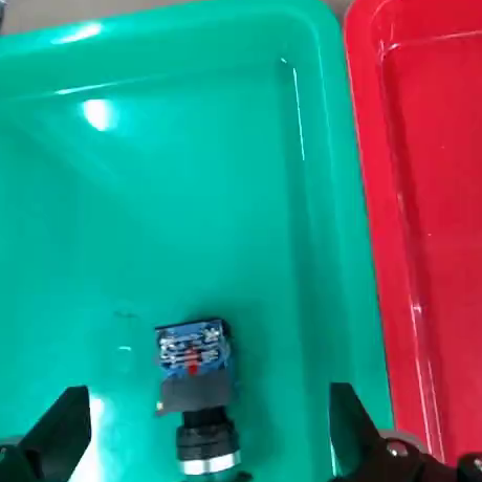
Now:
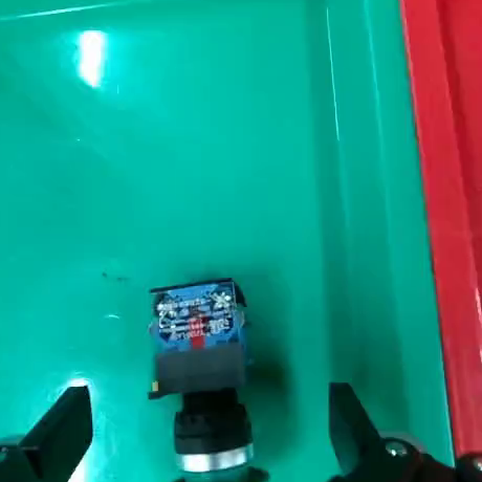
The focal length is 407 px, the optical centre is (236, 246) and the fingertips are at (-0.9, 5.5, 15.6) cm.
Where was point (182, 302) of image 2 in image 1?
[180, 337]
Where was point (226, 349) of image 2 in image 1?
[216, 375]
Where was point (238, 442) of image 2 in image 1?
[227, 450]
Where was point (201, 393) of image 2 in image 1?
[197, 411]
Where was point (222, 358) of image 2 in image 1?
[213, 382]
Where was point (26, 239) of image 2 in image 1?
[50, 282]
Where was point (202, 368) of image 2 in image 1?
[197, 390]
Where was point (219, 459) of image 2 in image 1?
[212, 463]
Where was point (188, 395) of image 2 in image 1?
[186, 413]
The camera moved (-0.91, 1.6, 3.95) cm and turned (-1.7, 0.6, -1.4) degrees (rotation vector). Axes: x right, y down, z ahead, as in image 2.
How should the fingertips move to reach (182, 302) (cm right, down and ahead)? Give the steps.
Same point in image 1: (180, 337)
Lens distortion: small
Without the rotation = (180, 337) rotated by (1.7, -0.6, 1.4) degrees = (174, 323)
Disparity in y = 323 − 302 = 21 px
Pixels from centre = 323 − 246 = 77 px
Depth = (focal length × move down − pixels from centre × move ahead) / disparity = (407 × 1.6 − 77 × 3.95) / 21 = (651.2 − 304.15) / 21 = 347.05 / 21 = 16.5 cm
Right of the camera = (x − centre x) × depth / focal length = (182 − 236) × 16.5 / 407 = -2.2 cm
Down from the camera = (y − centre y) × depth / focal length = (302 − 246) × 16.5 / 407 = 2.3 cm
Offset = (right, down, depth) − fingertips = (-2.2, 2.3, 16.5) − (-0.9, 5.5, 15.6) = (-1.3, -3.2, 0.9) cm
Between the fingers? no
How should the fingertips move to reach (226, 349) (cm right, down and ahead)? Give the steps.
Same point in image 1: (216, 375)
Lens distortion: small
Without the rotation = (216, 375) rotated by (1.7, -0.6, 1.4) degrees = (209, 361)
Disparity in x = 209 − 226 = -17 px
Pixels from centre = 209 − 236 = -27 px
Depth = (focal length × move right − pixels from centre × move ahead) / disparity = (407 × (-0.91) − (-27) × 3.95) / (-17) = (-370.37 − (-106.65)) / (-17) = -263.72 / (-17) = 15.5 cm
Right of the camera = (x − centre x) × depth / focal length = (226 − 236) × 15.5 / 407 = -0.4 cm
Down from the camera = (y − centre y) × depth / focal length = (349 − 246) × 15.5 / 407 = 3.9 cm
Offset = (right, down, depth) − fingertips = (-0.4, 3.9, 15.5) − (-0.9, 5.5, 15.6) = (0.5, -1.6, -0.1) cm
Between the fingers? maybe
